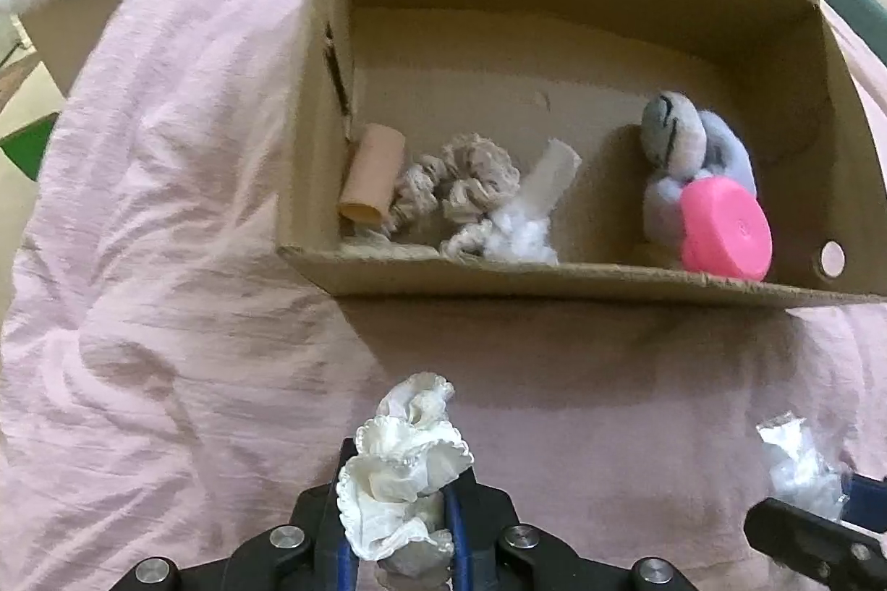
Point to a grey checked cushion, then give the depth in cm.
not in frame
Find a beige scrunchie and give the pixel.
(459,186)
